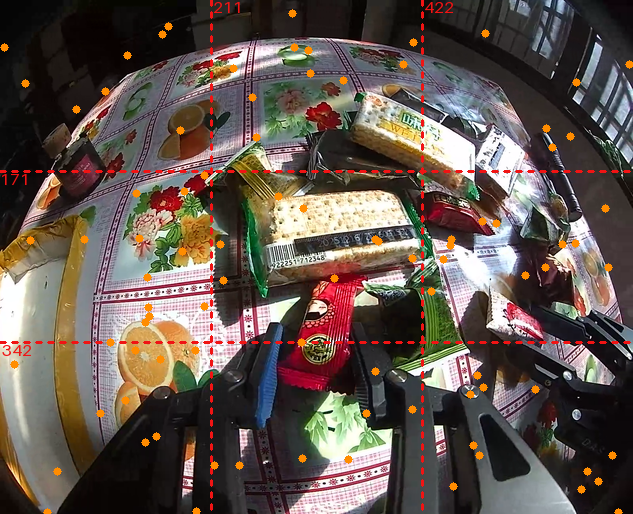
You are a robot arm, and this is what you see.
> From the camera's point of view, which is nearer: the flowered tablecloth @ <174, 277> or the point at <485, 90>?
the flowered tablecloth @ <174, 277>
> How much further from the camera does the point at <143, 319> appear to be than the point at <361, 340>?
2.6 cm
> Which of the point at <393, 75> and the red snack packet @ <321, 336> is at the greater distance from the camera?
the point at <393, 75>
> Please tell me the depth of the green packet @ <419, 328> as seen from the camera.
10.5 cm
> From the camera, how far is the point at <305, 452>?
10.0 cm
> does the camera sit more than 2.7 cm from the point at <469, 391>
yes
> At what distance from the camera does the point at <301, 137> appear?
20.6 cm
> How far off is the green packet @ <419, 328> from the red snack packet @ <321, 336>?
4.7 cm
